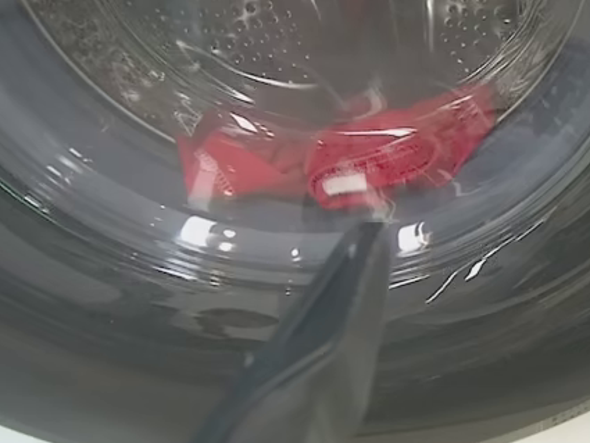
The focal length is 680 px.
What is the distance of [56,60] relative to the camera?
1.216 feet

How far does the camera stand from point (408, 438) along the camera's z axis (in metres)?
0.35

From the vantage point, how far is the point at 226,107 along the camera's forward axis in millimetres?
391

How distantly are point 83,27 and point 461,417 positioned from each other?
0.27 meters

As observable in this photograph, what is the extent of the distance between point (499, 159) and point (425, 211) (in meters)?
0.05

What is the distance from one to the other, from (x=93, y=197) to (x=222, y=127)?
73 mm

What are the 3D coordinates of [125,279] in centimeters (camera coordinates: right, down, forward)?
(-7.5, 2.7, 35.9)

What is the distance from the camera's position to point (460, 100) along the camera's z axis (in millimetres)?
355

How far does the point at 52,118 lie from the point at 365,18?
154 mm

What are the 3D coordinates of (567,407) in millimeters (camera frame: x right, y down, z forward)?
(135, 98, 327)

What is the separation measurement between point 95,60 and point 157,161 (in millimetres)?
58

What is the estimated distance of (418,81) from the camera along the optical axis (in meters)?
0.36

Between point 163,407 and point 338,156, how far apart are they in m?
0.15

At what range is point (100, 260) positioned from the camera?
1.177 ft

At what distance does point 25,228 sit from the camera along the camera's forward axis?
35.0 cm

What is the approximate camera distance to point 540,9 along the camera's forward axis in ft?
1.01

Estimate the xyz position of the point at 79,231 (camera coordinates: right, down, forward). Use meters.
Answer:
(-0.095, 0.004, 0.361)

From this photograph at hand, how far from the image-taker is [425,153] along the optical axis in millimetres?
371
